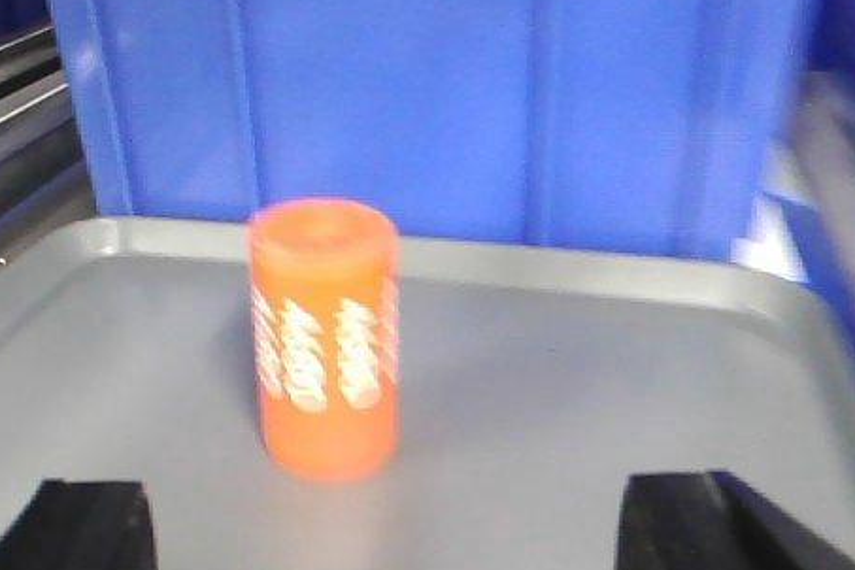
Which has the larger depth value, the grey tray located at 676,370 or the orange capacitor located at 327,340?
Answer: grey tray
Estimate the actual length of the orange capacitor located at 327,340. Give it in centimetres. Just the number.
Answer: 9.4
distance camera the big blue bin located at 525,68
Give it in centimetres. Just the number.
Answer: 40.4
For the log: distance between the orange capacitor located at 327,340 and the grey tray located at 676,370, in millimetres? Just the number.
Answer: 153
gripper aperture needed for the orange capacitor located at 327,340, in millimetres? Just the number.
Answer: 47
